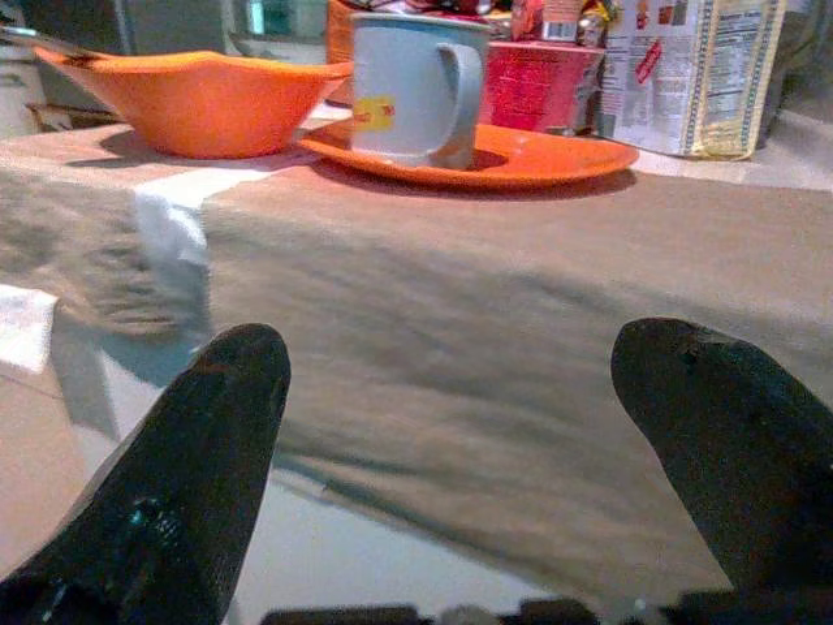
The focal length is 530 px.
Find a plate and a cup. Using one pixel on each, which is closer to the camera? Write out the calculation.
Plate: pixel (513, 159), depth ≈ 37.7 cm
Cup: pixel (421, 65), depth ≈ 28.0 cm
Comparison: 28.0 < 37.7
Closer: cup
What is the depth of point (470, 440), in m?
0.254
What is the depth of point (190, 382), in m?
0.075
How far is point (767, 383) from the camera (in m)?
0.070
